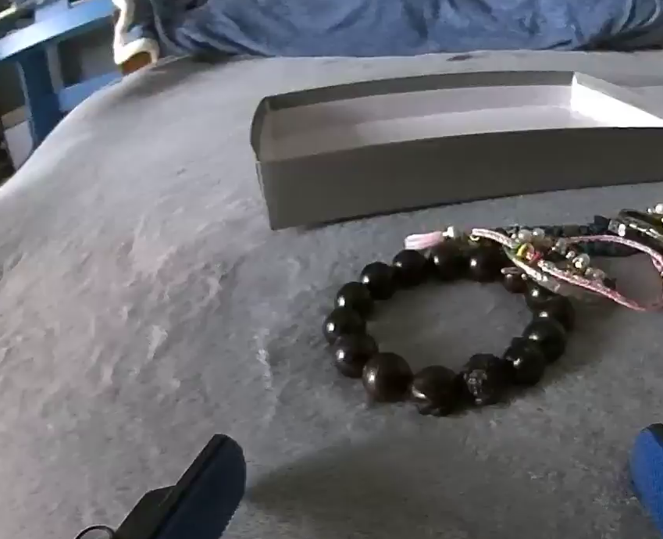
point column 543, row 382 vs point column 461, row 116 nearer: Point column 543, row 382.
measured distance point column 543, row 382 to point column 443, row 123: 29.1 cm.
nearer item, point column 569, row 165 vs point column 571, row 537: Point column 571, row 537.
